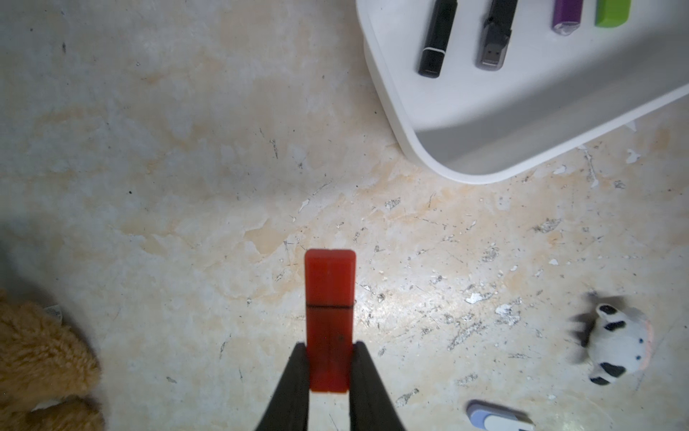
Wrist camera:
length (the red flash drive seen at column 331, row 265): 47 mm
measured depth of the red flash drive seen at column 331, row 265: 78 mm
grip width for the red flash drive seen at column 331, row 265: 16 mm
